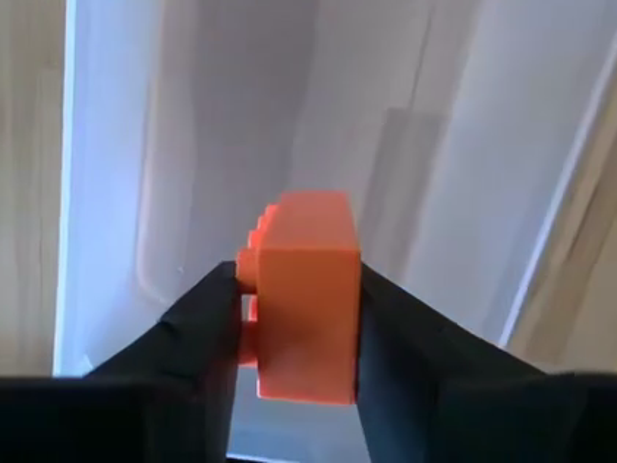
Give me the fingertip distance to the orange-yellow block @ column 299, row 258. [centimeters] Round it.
Approximately 3 cm.
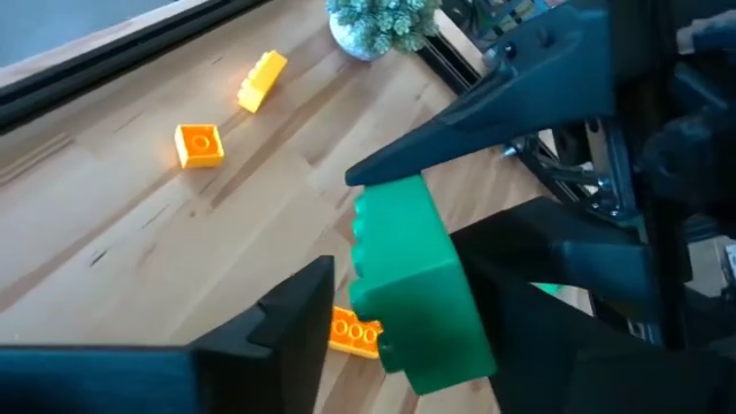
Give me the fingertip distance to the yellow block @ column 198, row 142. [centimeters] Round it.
Approximately 29 cm.
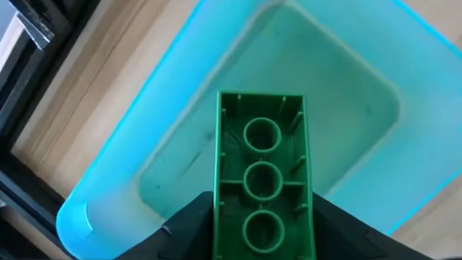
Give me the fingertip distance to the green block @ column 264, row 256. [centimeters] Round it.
Approximately 2 cm.
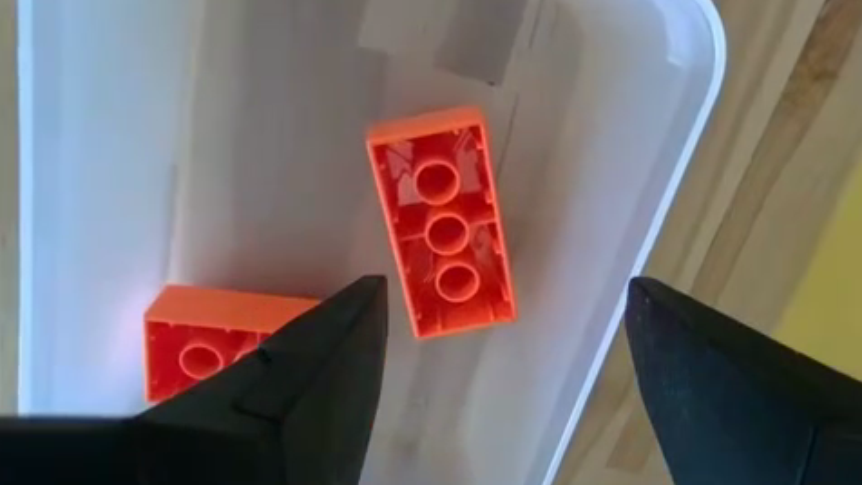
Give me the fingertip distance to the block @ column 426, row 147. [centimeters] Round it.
Approximately 7 cm.
